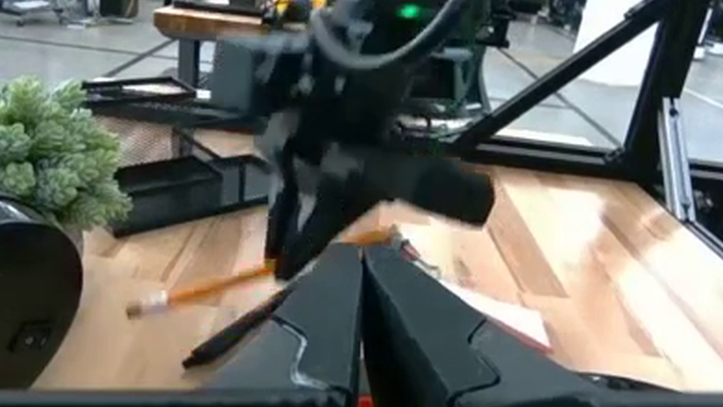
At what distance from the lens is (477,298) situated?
457mm

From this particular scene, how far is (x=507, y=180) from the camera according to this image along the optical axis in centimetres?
71.9

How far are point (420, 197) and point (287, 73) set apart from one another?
0.310ft

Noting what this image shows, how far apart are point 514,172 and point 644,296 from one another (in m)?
0.270

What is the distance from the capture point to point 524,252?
0.546 m

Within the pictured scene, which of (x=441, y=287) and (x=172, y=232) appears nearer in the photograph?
(x=441, y=287)

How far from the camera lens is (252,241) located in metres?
0.489

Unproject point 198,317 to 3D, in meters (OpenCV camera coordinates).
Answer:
(-0.106, 0.073, 0.386)

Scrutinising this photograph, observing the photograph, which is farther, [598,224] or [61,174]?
[598,224]

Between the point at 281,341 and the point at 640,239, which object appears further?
the point at 640,239

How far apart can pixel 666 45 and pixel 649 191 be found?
0.173 metres

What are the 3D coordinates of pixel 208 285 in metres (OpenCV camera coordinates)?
(-0.108, 0.057, 0.415)

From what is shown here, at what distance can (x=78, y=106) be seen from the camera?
36.6cm

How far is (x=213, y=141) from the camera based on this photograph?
0.693m

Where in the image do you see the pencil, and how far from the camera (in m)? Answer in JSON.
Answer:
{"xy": [213, 285], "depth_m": 0.417}

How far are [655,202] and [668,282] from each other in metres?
0.205

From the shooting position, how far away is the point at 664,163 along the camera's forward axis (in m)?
0.716

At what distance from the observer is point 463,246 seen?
0.540m
